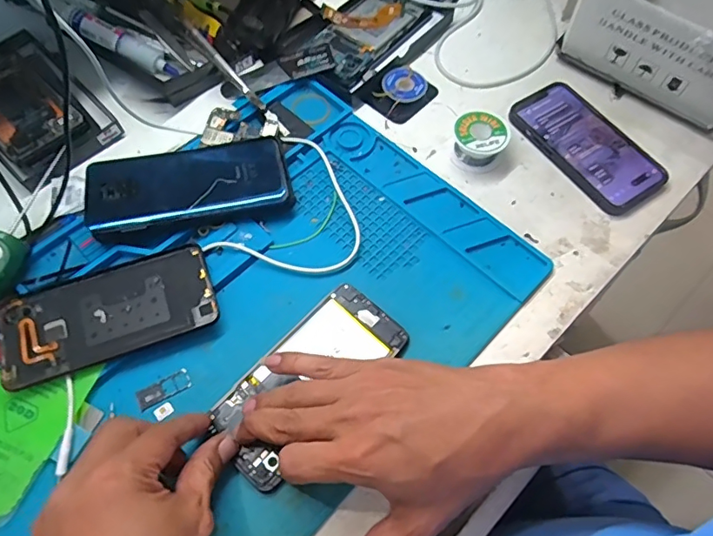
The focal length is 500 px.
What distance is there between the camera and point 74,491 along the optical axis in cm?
25.3

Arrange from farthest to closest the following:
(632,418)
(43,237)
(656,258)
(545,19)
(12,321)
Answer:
(656,258), (545,19), (43,237), (12,321), (632,418)

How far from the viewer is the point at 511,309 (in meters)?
0.411

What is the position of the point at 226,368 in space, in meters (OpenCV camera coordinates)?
(-0.100, 0.078, 0.387)

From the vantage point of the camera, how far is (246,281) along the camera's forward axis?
41.8 centimetres

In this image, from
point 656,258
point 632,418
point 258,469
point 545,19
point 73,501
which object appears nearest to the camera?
point 73,501

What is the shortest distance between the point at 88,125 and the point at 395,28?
0.331 meters

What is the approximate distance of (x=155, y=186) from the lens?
0.429 m

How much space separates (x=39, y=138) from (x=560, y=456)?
49.8 cm

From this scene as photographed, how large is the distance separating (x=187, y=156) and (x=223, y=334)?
0.169 m

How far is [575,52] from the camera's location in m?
0.544

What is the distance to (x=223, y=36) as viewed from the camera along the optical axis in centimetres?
53.9

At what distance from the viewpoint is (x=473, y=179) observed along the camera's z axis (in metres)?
0.476

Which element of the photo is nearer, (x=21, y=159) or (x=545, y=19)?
(x=21, y=159)

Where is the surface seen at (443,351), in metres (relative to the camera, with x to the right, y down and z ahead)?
(0.068, 0.065, 0.393)

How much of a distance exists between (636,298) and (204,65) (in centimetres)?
136.3

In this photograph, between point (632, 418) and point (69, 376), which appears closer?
point (632, 418)

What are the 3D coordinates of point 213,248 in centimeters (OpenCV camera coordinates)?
(-12.0, -1.6, 42.0)

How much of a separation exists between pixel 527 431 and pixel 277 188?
27.2cm

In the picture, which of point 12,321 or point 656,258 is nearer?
point 12,321

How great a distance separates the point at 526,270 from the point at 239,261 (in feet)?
0.800

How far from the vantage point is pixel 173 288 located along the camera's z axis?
0.401 meters

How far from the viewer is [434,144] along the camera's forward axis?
497 millimetres
